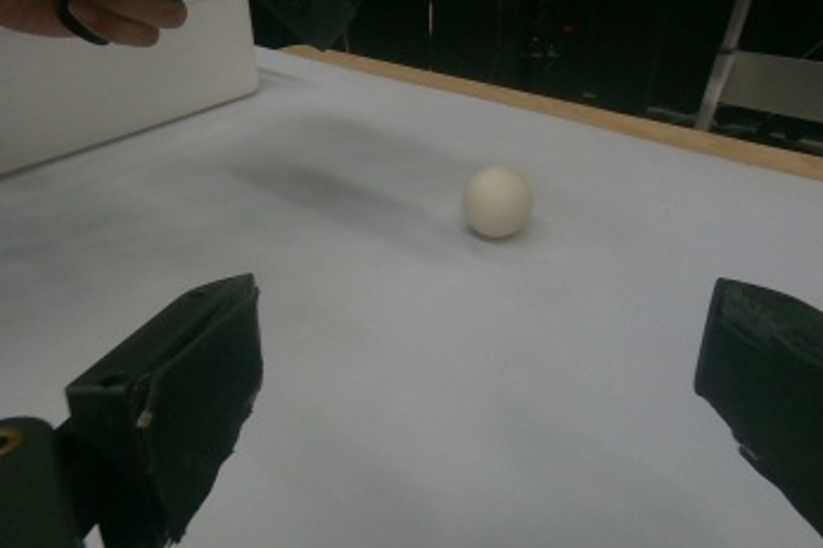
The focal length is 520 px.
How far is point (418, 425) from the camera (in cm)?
20.1
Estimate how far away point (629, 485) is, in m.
0.18
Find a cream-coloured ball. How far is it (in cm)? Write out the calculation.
Position in the image: (499, 190)
Edges: (498, 167), (498, 236)
Size in the image = 236 - 167 = 69 px
Real size ≈ 3.8 cm
Depth = focal length * real size / size in the image = 520 * 3.8 / 69 = 28.6 cm
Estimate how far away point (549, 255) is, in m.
0.29
